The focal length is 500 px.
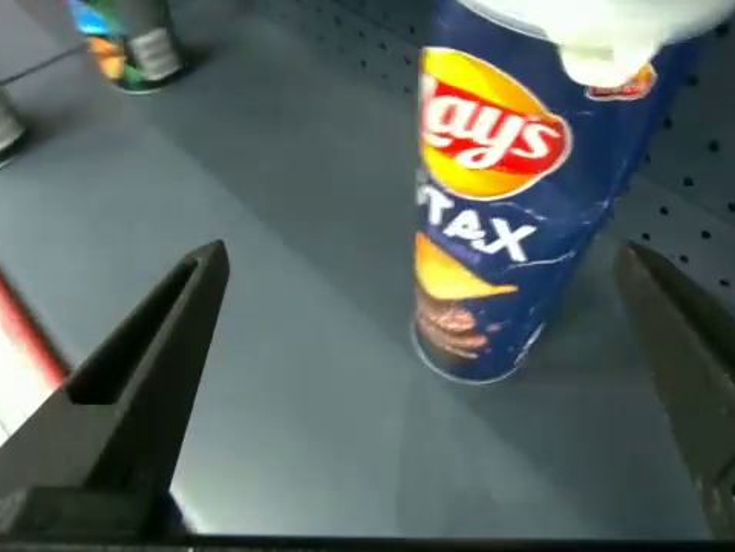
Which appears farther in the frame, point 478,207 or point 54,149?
point 54,149

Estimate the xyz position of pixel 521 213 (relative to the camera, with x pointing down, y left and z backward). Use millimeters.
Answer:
(-18, -45, -145)

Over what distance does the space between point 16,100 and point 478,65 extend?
43.3 cm

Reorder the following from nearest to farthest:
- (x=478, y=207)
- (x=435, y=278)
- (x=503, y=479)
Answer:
(x=478, y=207) < (x=435, y=278) < (x=503, y=479)

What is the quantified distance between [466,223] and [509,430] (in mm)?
142

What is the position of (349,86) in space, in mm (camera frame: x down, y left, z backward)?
(-156, 13, -416)

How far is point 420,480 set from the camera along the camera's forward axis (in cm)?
24.4

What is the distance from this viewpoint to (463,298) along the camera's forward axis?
0.195 metres

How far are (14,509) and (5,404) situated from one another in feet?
0.889

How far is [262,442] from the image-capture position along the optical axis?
0.840ft

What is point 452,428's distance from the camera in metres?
0.257

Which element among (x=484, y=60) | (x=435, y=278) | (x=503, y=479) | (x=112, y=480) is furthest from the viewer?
(x=503, y=479)

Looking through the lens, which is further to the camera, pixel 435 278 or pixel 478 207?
pixel 435 278

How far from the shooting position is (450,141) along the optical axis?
137 millimetres

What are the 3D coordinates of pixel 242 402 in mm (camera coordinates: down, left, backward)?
(67, 65, -268)

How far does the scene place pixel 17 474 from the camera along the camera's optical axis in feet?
0.224

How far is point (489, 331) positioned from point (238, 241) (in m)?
0.183

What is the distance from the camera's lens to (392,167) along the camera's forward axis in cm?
36.3

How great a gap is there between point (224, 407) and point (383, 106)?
0.259 m

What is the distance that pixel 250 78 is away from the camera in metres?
0.422

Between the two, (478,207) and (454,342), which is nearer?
(478,207)

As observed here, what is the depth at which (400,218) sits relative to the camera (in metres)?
0.337

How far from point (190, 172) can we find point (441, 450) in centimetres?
25.5
